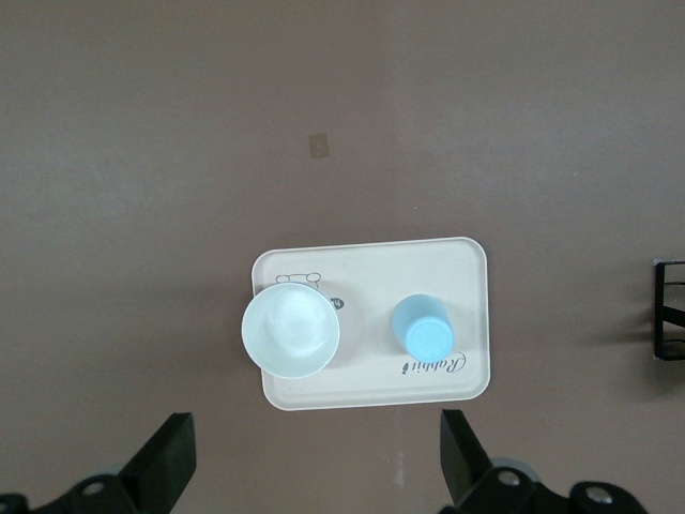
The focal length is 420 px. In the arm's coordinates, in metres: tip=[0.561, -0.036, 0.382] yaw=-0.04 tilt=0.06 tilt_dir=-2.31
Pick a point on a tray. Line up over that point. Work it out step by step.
Tray: pixel (365, 278)
Going straight down, the gripper lands at: (348, 270)
Error right in the picture ≈ 0.021 m
Error up in the picture ≈ -0.011 m
Picture right, in the arm's axes = (cos(yaw), sin(yaw)) = (cos(-0.04), sin(-0.04)) = (0.999, -0.040)
Picture up, in the arm's axes = (-sin(yaw), cos(yaw)) = (0.040, 0.999)
Move = error right × picture right + error up × picture up = 0.021 × (0.999, -0.040) + (-0.011) × (0.040, 0.999) = (0.021, -0.012) m
New position = tip + move = (0.561, -0.036) + (0.021, -0.012) = (0.582, -0.048) m
Length of the move = √(0.021² + (-0.012)²) = 0.024 m
Already lined up (within 0.02 m)? 0.024 ≥ 0.02, so no
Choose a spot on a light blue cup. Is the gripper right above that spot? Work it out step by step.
Light blue cup: pixel (420, 321)
Going straight down, the gripper lands at: (348, 270)
Error right in the picture ≈ 0.082 m
Error up in the picture ≈ -0.046 m
Picture right, in the arm's axes = (cos(yaw), sin(yaw)) = (cos(-0.04), sin(-0.04)) = (0.999, -0.040)
Picture up, in the arm's axes = (-sin(yaw), cos(yaw)) = (0.040, 0.999)
Move = error right × picture right + error up × picture up = 0.082 × (0.999, -0.040) + (-0.046) × (0.040, 0.999) = (0.080, -0.049) m
New position = tip + move = (0.561, -0.036) + (0.080, -0.049) = (0.641, -0.085) m
Length of the move = √(0.080² + (-0.049)²) = 0.094 m
Lined up (within 0.02 m)? 0.094 ≥ 0.02, so no
